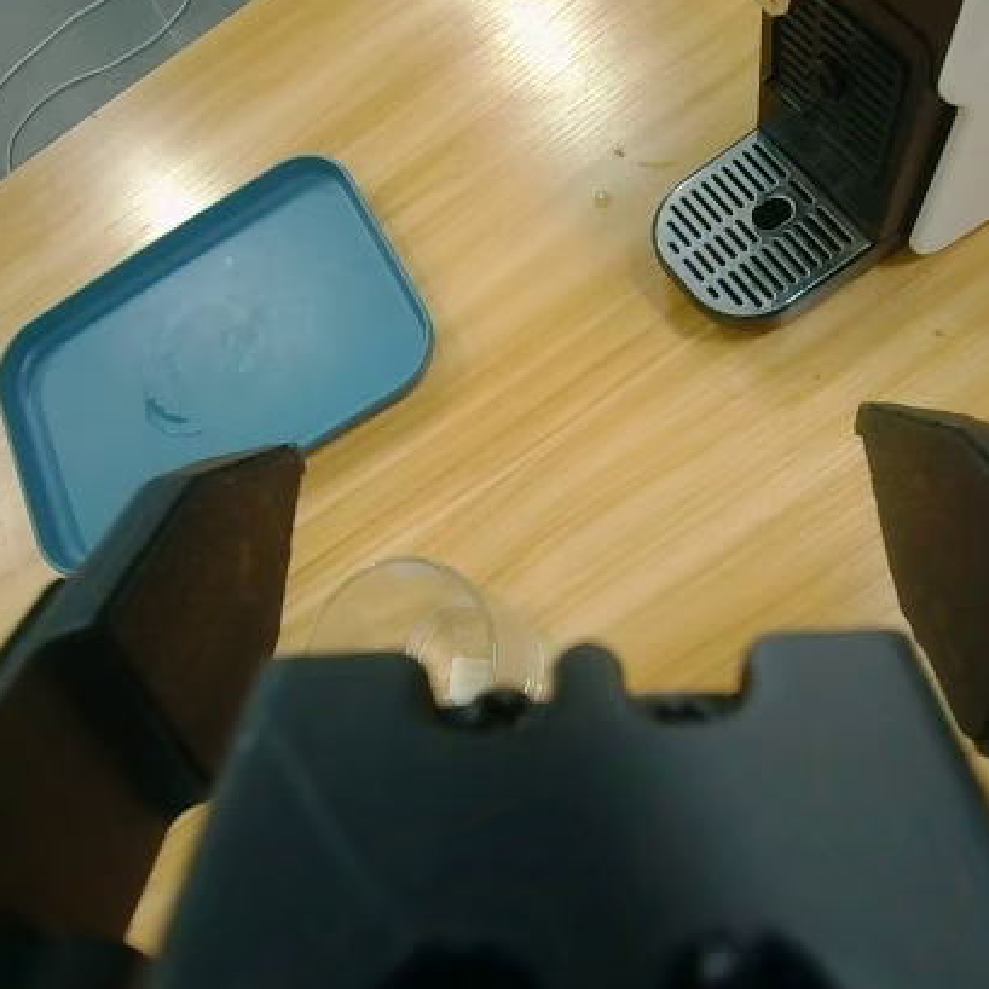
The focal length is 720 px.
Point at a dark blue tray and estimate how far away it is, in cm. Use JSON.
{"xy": [269, 322], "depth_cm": 39.8}
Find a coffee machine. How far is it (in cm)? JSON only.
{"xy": [973, 25], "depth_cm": 20.6}
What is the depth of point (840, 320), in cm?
33.8
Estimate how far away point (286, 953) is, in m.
0.040
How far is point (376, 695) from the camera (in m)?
0.055
